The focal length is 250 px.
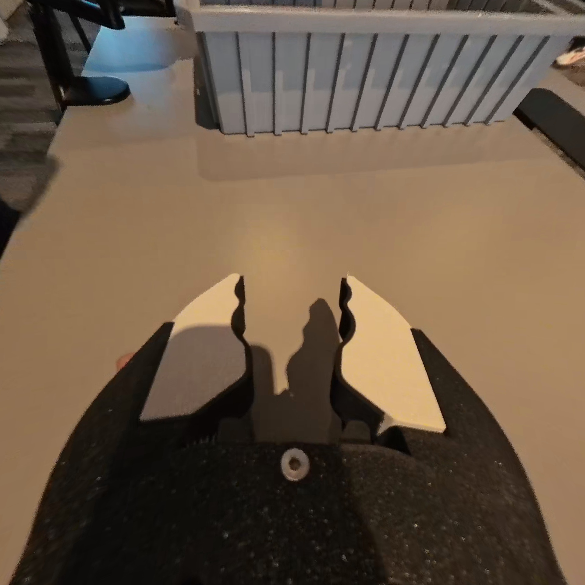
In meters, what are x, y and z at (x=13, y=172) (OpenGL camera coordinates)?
(-1.465, 0.631, -1.288)

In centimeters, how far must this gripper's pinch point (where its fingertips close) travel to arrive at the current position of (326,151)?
21.0

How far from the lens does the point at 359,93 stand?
27.1 centimetres

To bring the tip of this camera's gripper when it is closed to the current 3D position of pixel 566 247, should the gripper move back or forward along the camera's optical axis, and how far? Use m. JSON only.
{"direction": "forward", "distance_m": 0.089}

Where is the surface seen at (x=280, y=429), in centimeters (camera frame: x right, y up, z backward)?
(-0.7, -8.2, -14.8)

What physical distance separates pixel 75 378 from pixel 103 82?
370 millimetres

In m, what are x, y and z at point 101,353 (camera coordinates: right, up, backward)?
(-0.125, -0.040, -0.161)

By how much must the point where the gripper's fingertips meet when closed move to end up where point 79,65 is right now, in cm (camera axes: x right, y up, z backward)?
(-157.3, 166.8, -166.4)

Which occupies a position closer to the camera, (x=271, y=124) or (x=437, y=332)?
(x=437, y=332)

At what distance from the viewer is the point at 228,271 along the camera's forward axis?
0.198 metres

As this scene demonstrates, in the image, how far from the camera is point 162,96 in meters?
0.314

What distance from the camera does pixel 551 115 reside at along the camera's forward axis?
0.355m

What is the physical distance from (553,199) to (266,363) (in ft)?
1.145

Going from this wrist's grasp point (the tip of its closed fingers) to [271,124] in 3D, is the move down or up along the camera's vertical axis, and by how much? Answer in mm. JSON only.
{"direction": "up", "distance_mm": 186}

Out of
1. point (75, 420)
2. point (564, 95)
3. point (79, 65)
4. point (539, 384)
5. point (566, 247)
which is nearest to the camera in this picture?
point (75, 420)

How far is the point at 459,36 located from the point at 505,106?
0.134m

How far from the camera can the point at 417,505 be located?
0.148 feet

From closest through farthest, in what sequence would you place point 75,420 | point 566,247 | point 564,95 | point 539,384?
point 75,420 → point 539,384 → point 566,247 → point 564,95

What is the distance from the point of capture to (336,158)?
0.906ft

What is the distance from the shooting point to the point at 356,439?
58mm

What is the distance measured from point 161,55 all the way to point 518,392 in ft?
1.907

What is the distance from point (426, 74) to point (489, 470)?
35.7 cm

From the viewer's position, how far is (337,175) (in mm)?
263

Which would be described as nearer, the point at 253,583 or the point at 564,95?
the point at 253,583

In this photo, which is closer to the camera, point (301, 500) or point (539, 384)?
point (301, 500)

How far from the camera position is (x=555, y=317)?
0.196 m

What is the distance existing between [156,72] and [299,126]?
0.231m
